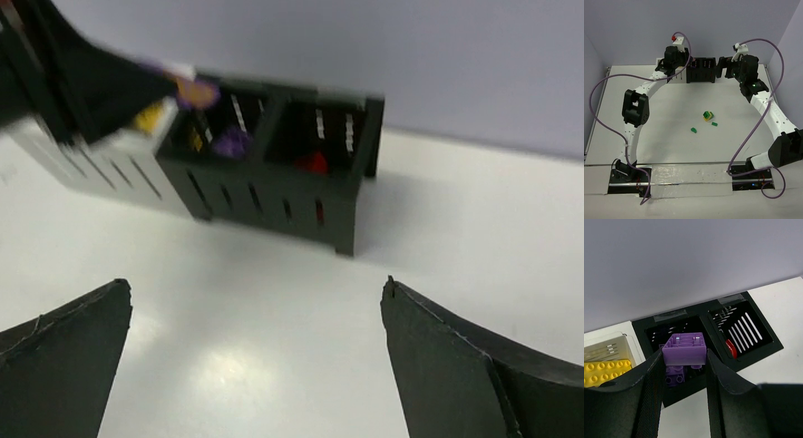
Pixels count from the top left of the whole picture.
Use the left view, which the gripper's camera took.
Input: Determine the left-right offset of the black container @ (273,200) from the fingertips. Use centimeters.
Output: 0.7cm to the right
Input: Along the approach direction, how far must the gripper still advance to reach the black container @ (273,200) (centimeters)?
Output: 19.9cm
